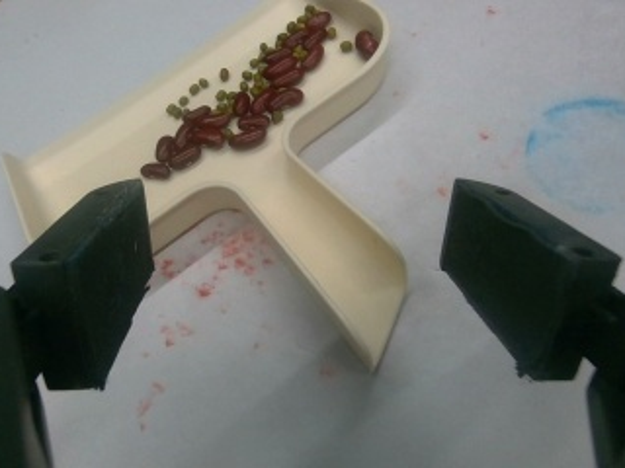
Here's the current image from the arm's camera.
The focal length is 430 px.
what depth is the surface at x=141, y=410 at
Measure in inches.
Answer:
Around 5.4 inches.
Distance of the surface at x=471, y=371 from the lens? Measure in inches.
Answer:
Around 5.0 inches.
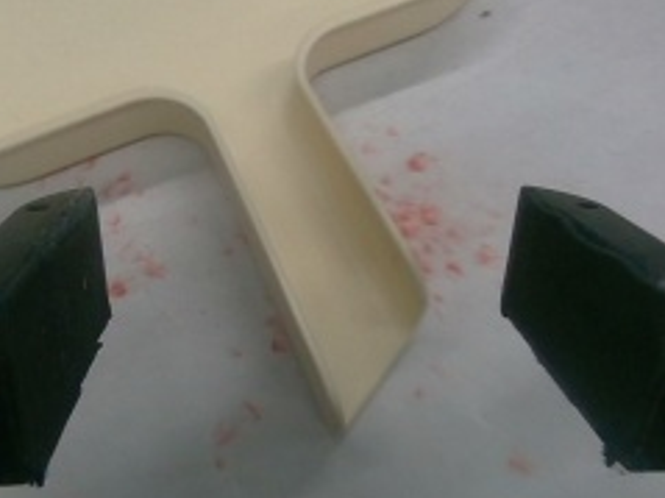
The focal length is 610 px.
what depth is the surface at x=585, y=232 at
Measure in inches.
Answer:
Around 3.6 inches.
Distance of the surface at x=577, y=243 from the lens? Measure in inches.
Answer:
Around 3.6 inches.
